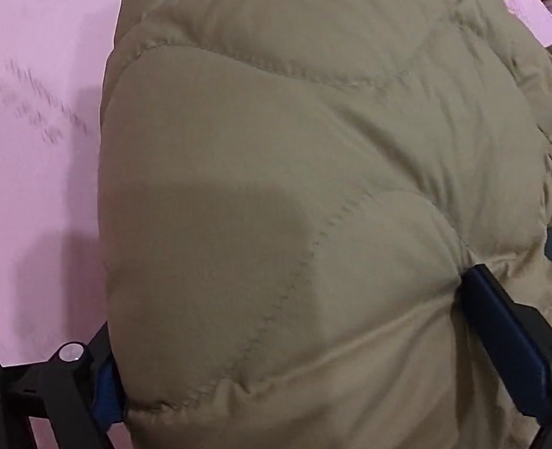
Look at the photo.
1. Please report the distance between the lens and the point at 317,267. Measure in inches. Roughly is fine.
3 in
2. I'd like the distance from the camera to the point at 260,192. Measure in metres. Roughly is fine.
0.08 m
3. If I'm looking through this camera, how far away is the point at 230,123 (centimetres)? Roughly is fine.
8 cm
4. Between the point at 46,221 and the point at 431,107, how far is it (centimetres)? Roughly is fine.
19 cm
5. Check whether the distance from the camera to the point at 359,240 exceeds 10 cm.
No
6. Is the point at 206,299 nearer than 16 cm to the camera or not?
Yes
